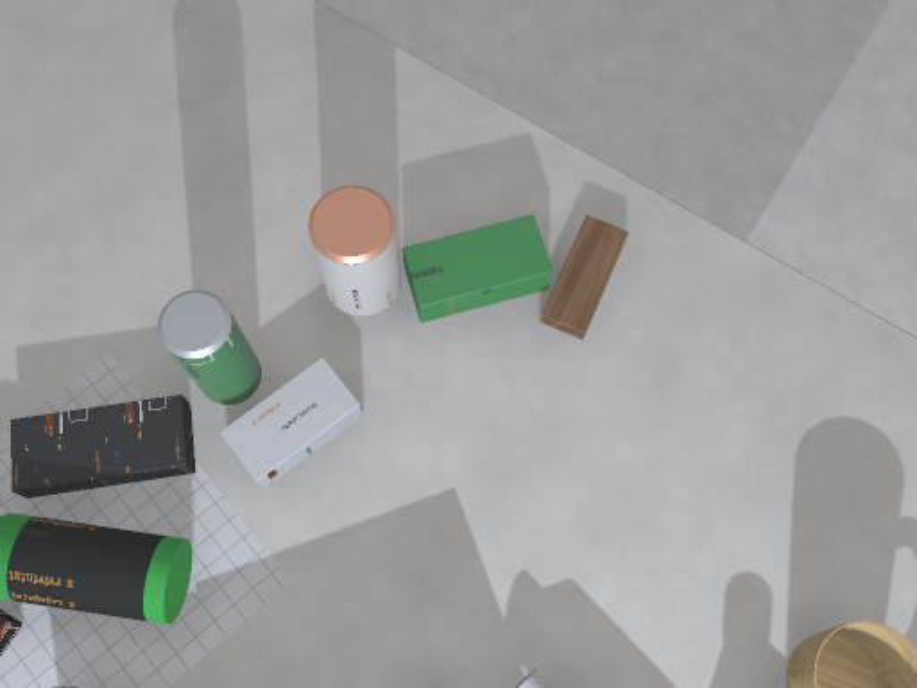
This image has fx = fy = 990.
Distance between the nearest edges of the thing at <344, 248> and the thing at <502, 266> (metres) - 0.005 m
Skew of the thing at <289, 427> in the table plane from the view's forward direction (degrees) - 49°
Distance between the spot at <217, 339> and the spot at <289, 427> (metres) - 0.114 m
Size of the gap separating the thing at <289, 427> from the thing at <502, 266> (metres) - 0.087 m
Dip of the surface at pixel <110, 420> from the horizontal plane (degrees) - 0°
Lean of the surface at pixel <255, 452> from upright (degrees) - 90°
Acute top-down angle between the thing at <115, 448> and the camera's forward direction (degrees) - 79°
